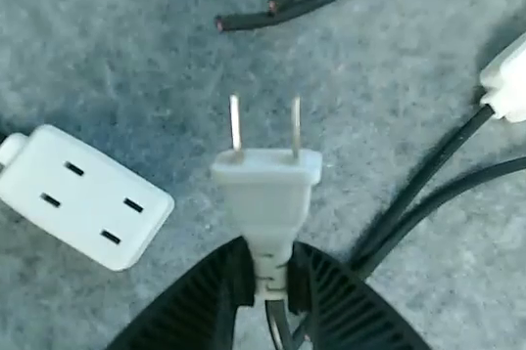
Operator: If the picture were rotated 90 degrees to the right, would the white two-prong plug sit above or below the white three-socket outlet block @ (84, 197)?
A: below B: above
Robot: A
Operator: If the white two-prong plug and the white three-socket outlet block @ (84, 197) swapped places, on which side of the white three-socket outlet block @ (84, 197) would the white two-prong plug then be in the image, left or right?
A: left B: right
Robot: A
